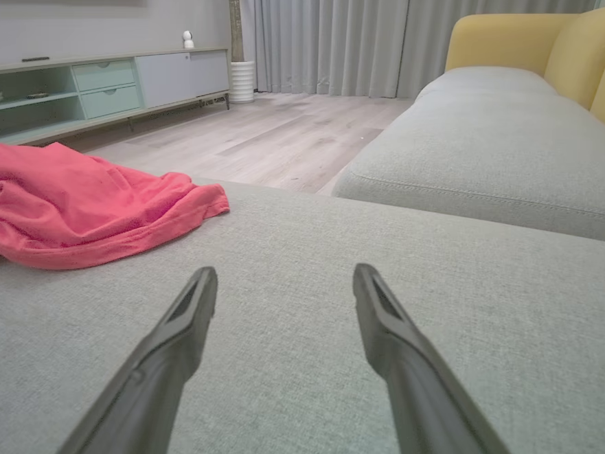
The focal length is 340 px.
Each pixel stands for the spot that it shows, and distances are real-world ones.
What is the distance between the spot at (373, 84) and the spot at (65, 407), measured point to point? Best guess: 12.7 feet.
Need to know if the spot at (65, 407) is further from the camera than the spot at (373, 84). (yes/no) no
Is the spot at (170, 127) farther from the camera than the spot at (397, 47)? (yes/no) no
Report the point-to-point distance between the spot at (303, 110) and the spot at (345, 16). Approximately 3.9 feet.
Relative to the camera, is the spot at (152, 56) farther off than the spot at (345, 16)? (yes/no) no
